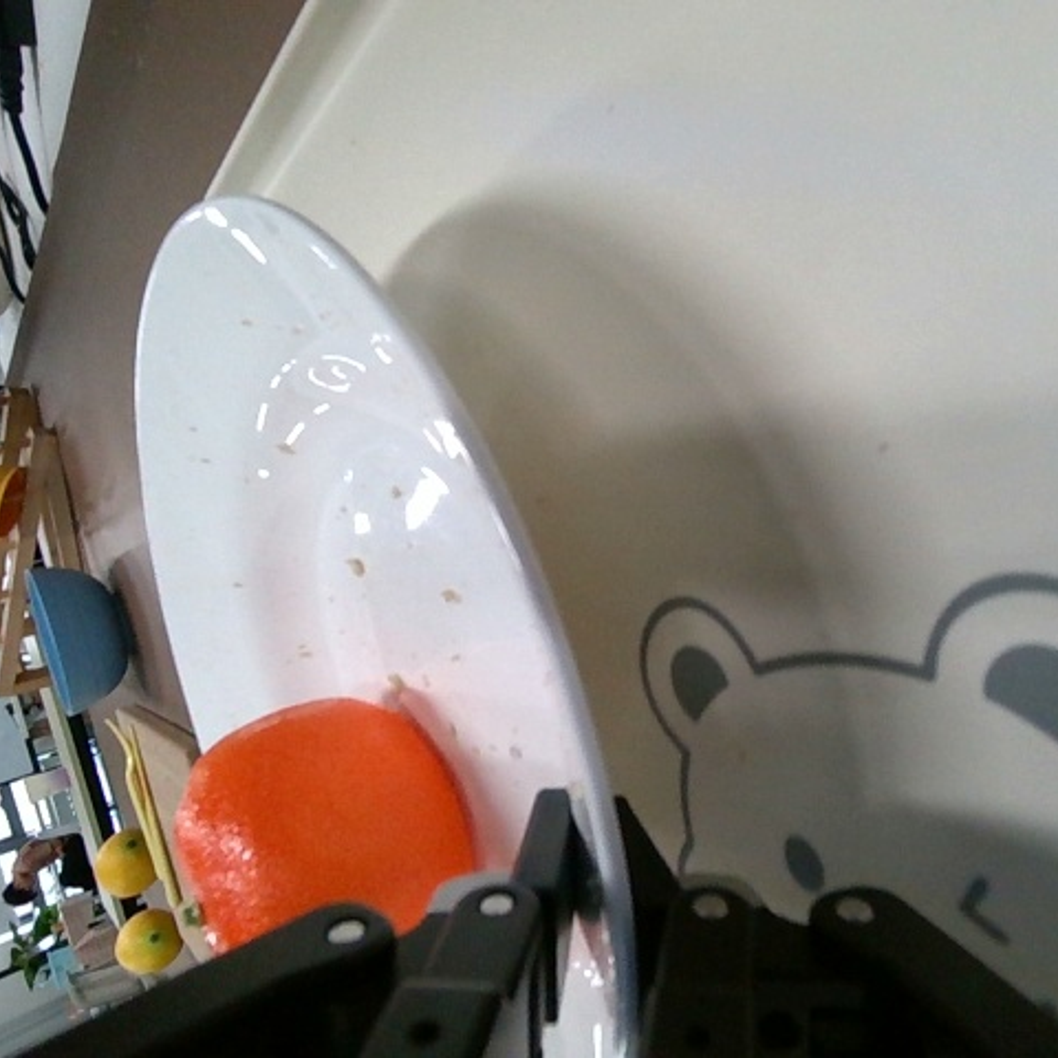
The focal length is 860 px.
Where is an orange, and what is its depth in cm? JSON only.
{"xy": [327, 803], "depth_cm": 18.8}
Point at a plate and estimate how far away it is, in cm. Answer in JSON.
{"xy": [336, 538], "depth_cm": 23.3}
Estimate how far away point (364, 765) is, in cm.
19.7
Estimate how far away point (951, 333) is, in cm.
11.4
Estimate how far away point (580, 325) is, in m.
0.17
